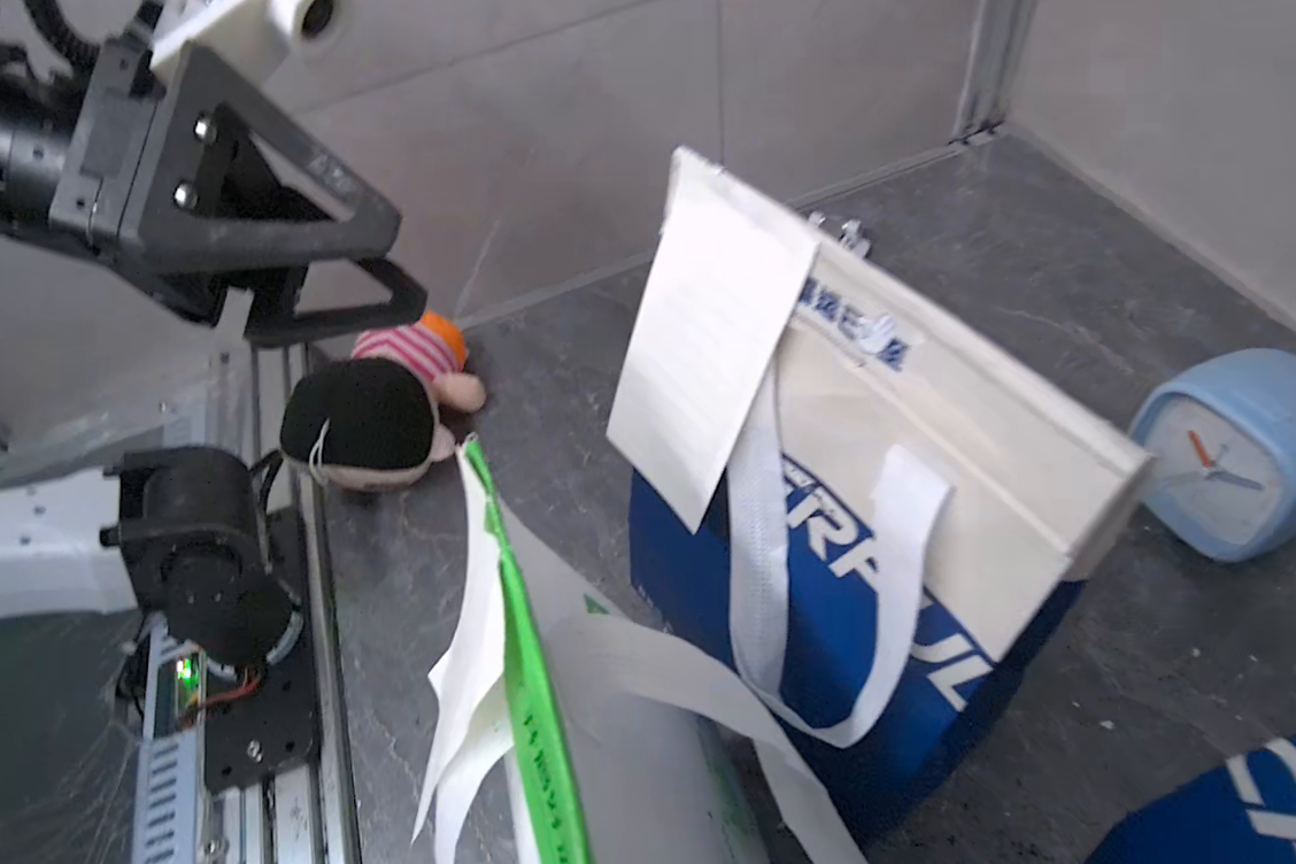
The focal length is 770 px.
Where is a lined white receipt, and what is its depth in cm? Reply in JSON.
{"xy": [735, 252], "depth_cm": 29.8}
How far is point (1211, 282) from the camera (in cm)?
58.2
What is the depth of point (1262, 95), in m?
0.55
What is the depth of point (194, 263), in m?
0.25
